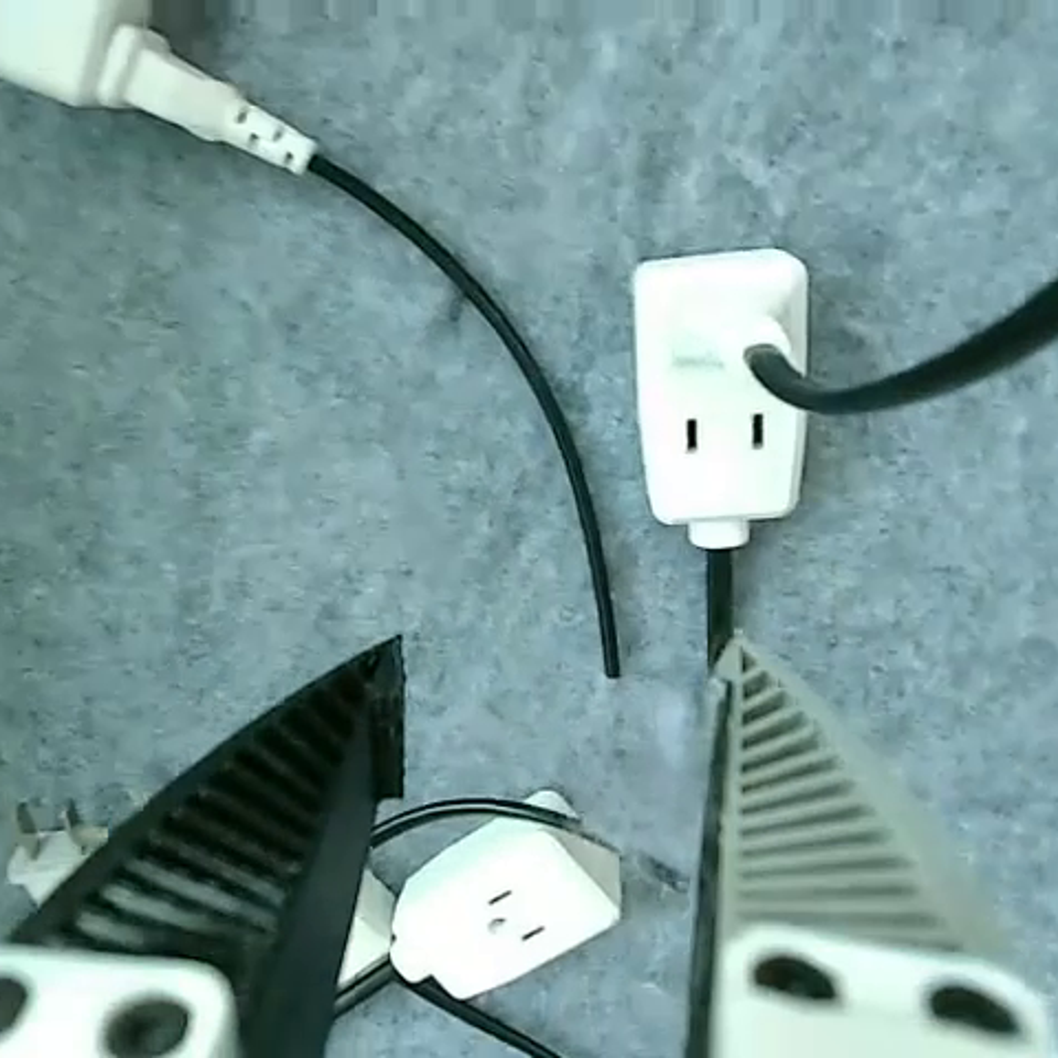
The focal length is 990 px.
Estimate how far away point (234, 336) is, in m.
0.21
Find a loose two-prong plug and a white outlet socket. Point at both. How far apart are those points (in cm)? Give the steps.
Loose two-prong plug: pixel (45, 845), depth ≈ 26.6 cm
White outlet socket: pixel (719, 422), depth ≈ 17.9 cm
Offset in the image plane ≈ 18.8 cm
Depth offset = 26.6 − 17.9 = 8.7 cm
Straight-line distance = √(offset in the image plane² + depth offset²) = √(18.8² + 8.7²) = 20.7 cm
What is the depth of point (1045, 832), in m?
0.22
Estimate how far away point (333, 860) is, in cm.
10.1
